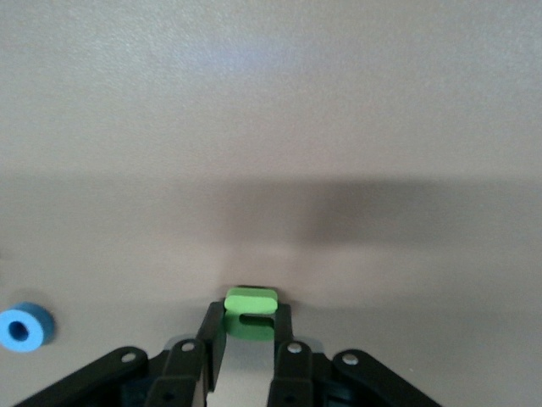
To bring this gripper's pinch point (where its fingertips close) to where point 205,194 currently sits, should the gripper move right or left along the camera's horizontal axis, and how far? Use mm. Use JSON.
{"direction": "left", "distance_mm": 20}

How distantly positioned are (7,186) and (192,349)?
0.121 m

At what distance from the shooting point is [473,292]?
15.8 cm

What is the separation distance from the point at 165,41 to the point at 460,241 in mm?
159

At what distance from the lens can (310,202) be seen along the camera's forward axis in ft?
0.494

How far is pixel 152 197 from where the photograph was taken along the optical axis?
0.153m

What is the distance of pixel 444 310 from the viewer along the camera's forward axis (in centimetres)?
16.1

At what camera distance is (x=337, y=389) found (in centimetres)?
10.5

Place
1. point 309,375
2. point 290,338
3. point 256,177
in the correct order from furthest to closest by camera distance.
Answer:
point 256,177, point 290,338, point 309,375

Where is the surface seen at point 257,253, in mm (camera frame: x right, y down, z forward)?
(-8, 24, 158)

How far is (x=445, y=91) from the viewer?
137 millimetres

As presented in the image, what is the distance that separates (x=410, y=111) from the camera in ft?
0.459

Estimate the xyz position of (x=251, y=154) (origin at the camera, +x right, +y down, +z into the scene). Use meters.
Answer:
(-0.009, -0.022, 0.147)

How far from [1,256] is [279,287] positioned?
0.140 m

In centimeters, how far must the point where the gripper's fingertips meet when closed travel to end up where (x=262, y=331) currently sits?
1.4

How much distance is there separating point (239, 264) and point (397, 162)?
0.087 metres

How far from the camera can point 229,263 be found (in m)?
0.159

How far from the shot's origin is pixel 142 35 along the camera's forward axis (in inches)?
5.38

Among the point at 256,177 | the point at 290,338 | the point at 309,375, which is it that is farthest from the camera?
the point at 256,177

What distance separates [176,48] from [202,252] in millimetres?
91

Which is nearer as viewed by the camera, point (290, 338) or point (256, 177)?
point (290, 338)

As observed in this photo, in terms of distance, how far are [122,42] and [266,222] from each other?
99mm

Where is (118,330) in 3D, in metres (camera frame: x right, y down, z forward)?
(-0.081, 0.066, 0.170)

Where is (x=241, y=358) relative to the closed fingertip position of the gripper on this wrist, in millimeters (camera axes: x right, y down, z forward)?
(-6, 21, 8)

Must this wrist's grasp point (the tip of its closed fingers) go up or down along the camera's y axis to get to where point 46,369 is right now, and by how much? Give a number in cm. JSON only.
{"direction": "down", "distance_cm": 3.0}

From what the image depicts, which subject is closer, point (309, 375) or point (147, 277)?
point (309, 375)

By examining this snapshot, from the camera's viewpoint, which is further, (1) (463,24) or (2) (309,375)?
(1) (463,24)
